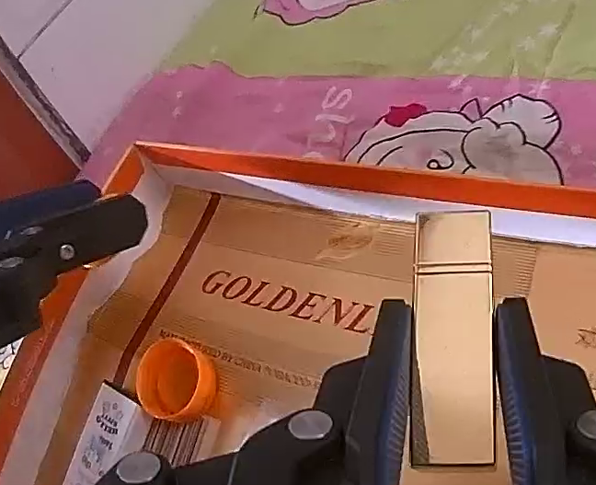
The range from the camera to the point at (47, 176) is 0.33 metres.
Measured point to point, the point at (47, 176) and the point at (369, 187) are 0.22 metres apart.
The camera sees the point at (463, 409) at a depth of 0.11 metres.
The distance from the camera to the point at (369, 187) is 0.21 metres.
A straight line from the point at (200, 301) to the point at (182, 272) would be 0.02 metres long.
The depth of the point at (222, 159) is 0.24 metres.
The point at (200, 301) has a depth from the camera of 0.24 metres.
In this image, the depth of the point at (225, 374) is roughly 0.21 metres.
